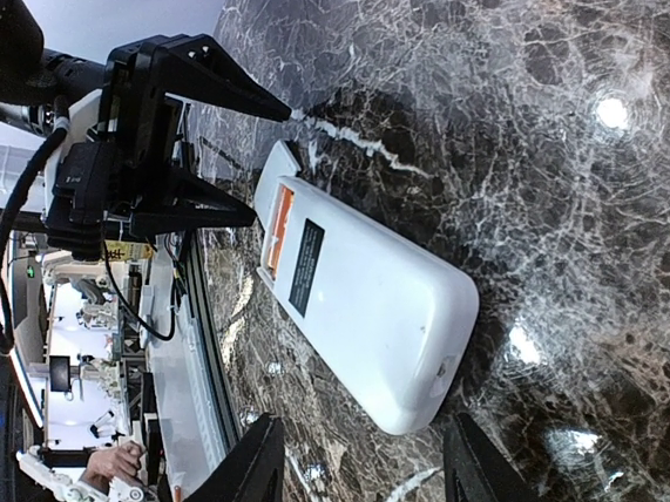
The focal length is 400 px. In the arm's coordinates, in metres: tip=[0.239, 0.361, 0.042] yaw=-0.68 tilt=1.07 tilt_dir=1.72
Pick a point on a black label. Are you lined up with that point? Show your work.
Black label: pixel (311, 242)
Where the gripper would land if lowered vertically: (410, 421)
Error right in the picture ≈ -0.055 m
Error up in the picture ≈ 0.057 m
Picture right, in the arm's axes = (cos(yaw), sin(yaw)) = (cos(-0.68), sin(-0.68)) = (0.778, -0.629)
Picture up, in the arm's axes = (-sin(yaw), cos(yaw)) = (0.629, 0.778)
Move = error right · picture right + error up · picture up = -0.055 · (0.778, -0.629) + 0.057 · (0.629, 0.778) = (-0.007, 0.079) m
Goal = tip + move = (0.239, 0.361) + (-0.007, 0.079) = (0.232, 0.440) m
Distance to move = √((-0.007)² + 0.079²) = 0.079 m
Lined up (within 0.02 m)? 0.079 ≥ 0.02, so no
